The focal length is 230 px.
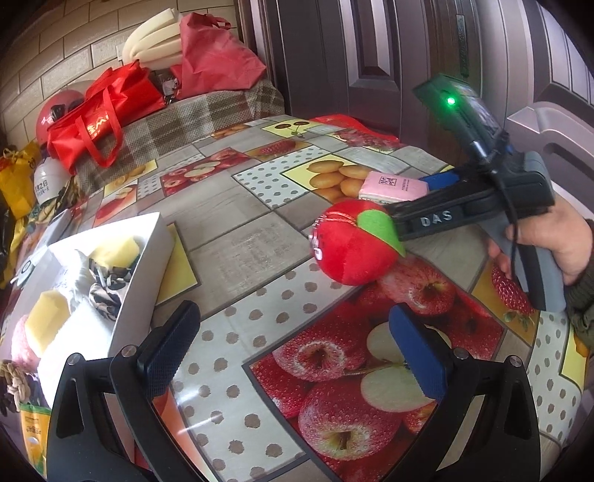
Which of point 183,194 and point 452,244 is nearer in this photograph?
point 452,244

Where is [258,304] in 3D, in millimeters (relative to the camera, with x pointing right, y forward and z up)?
(-26, 163, -45)

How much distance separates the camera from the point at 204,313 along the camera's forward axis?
0.160 m

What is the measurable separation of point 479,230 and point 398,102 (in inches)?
21.67

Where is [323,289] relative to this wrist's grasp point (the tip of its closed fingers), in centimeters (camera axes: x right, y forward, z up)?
(2.3, 3.6, 0.1)

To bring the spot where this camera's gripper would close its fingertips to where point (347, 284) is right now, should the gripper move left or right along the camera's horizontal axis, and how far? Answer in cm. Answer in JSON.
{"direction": "right", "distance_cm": 3.8}

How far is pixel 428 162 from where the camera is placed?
0.303 m

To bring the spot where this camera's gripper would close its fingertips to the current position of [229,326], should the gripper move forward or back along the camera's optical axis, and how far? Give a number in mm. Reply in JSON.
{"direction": "forward", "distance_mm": 20}

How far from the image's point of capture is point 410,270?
0.544 ft

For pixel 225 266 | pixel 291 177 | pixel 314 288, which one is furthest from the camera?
pixel 291 177

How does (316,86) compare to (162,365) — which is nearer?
(162,365)

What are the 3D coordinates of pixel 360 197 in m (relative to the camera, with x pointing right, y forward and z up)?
(0.068, 0.222, 0.046)

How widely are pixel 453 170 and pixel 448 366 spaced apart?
20.6cm

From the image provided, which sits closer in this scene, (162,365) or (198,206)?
(162,365)

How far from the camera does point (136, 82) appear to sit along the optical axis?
0.427 meters

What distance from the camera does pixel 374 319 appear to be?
141 mm

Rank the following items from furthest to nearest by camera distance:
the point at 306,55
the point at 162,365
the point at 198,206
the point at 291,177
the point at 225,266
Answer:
the point at 306,55 > the point at 291,177 > the point at 198,206 > the point at 225,266 > the point at 162,365

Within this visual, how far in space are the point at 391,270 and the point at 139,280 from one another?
0.643 ft

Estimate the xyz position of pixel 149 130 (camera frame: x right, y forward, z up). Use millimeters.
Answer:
(-430, 520, 336)

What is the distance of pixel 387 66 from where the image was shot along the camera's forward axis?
1.610 feet

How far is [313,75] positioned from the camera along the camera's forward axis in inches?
26.33

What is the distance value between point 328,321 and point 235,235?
129 mm

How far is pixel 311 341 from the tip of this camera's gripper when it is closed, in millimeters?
30

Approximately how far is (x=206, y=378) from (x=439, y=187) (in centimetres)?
27.5

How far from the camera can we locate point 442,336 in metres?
0.121

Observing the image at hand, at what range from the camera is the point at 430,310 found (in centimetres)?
13.7

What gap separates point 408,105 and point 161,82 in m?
0.835
